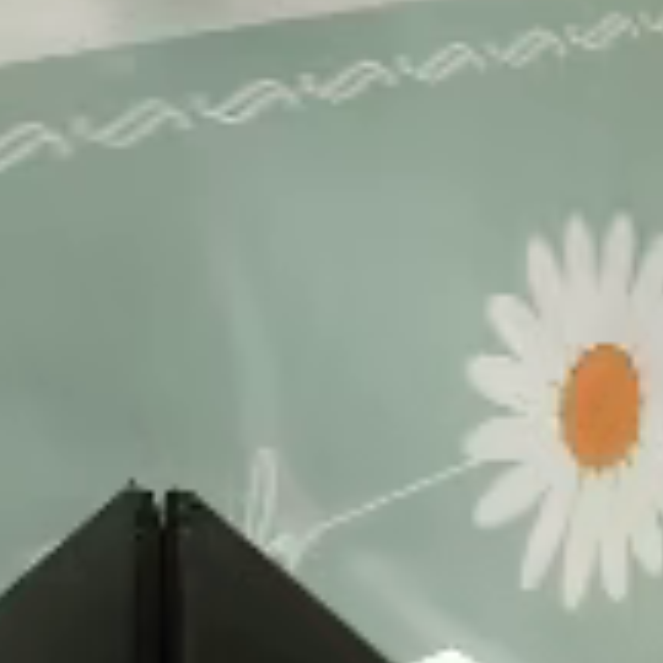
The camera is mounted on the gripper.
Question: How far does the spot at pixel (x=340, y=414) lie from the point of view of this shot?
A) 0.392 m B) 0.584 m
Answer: A) 0.392 m

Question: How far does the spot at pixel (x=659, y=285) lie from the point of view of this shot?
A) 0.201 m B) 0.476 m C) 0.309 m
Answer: B) 0.476 m

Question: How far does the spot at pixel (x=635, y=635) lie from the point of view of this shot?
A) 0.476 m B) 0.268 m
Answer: A) 0.476 m

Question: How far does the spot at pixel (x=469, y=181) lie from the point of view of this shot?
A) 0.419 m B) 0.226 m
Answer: A) 0.419 m

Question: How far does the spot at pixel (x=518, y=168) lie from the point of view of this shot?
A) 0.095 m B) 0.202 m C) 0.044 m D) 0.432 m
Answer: D) 0.432 m

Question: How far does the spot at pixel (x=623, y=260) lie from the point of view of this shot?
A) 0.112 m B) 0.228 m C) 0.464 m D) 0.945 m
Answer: C) 0.464 m

